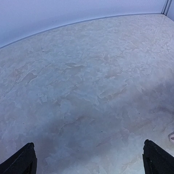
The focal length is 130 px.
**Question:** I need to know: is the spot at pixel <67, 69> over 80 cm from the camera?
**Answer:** No.

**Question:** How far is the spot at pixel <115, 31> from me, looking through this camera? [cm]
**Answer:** 42.7 cm.

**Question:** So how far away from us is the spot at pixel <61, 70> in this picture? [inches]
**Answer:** 12.4 in.

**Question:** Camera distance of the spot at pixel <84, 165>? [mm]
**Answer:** 197 mm.

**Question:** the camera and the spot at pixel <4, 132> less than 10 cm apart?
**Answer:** No.

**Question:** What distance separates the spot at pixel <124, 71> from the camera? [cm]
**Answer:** 31.8 cm.

